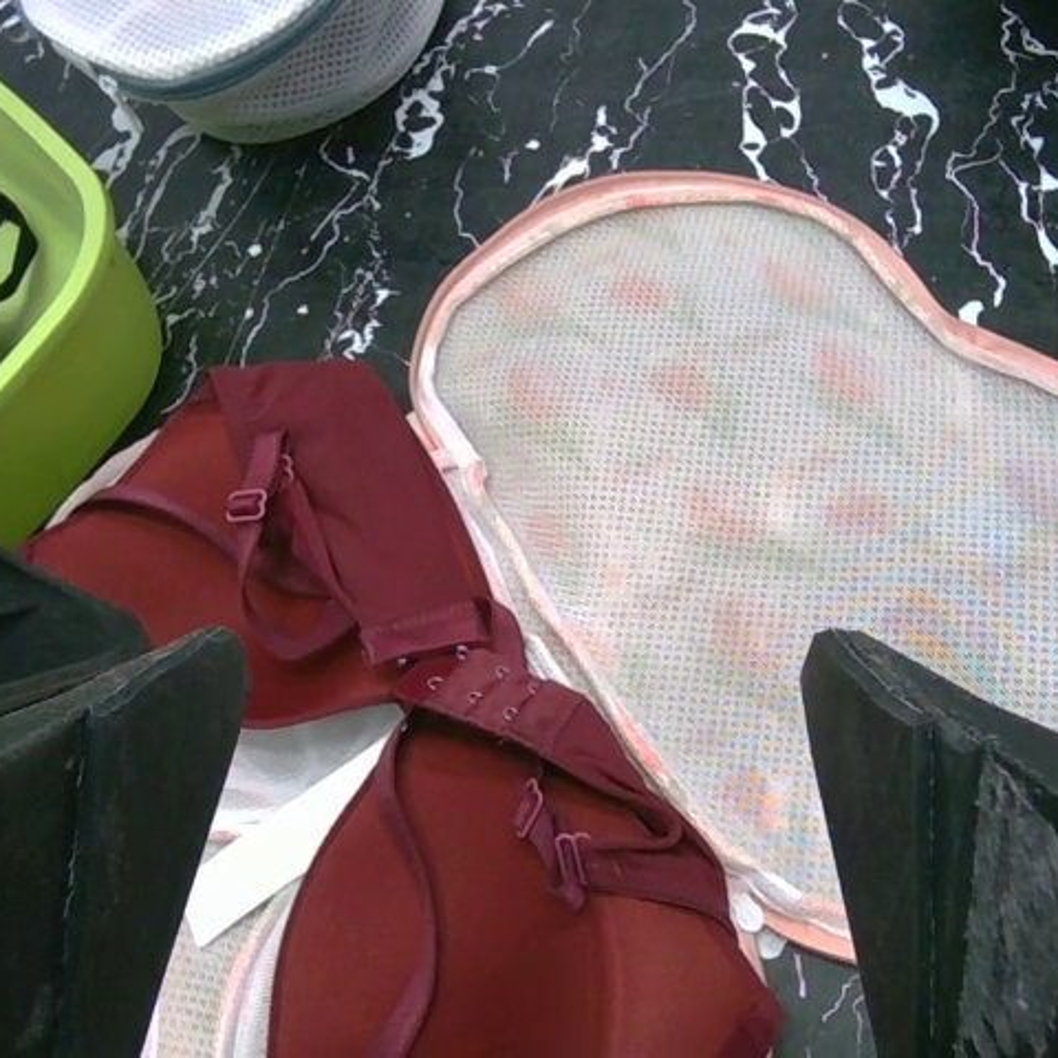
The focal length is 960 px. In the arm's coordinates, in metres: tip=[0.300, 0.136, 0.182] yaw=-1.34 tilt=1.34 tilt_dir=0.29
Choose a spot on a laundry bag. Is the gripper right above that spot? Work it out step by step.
Laundry bag: at (265, 67)
Where the gripper would land: (655, 802)
Offset right in the picture ≈ -0.133 m
Offset up in the picture ≈ 0.281 m
Picture right, in the arm's axes = (cos(yaw), sin(yaw)) = (cos(-1.34), sin(-1.34)) = (0.229, -0.973)
Picture up, in the arm's axes = (-sin(yaw), cos(yaw)) = (0.973, 0.229)
Move = offset right * picture right + offset up * picture up = -0.133 * (0.229, -0.973) + 0.281 * (0.973, 0.229) = (0.243, 0.194) m
Goal = tip + move = (0.300, 0.136) + (0.243, 0.194) = (0.543, 0.330) m
Distance to move = sqrt(0.243^2 + 0.194^2) = 0.311 m
Lined up (within 0.02 m)? 0.311 >= 0.02, so no
